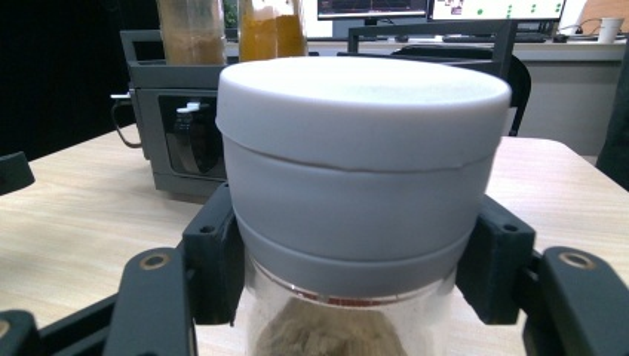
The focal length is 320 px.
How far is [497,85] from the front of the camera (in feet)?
0.215

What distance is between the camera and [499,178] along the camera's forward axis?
1.427ft

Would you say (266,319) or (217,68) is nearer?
(266,319)

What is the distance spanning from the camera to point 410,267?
65 millimetres

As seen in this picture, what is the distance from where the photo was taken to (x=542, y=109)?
4.841ft

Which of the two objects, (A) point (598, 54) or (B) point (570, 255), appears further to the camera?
(A) point (598, 54)

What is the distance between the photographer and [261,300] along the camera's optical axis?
3.13 inches

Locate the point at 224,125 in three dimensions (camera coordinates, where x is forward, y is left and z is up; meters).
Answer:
(0.065, 0.018, 0.011)

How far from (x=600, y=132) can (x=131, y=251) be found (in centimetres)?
185.9

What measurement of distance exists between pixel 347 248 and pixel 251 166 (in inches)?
0.94

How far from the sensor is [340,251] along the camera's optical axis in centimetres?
6.2

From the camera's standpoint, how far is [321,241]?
0.201ft

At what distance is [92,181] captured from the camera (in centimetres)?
43.3

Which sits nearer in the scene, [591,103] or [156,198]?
[156,198]

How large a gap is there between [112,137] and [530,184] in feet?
2.289

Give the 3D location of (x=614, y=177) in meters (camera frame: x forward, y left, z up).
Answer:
(1.129, -1.059, 0.004)

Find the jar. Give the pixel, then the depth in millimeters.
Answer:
[356,193], 56 millimeters

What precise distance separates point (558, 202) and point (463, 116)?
413mm
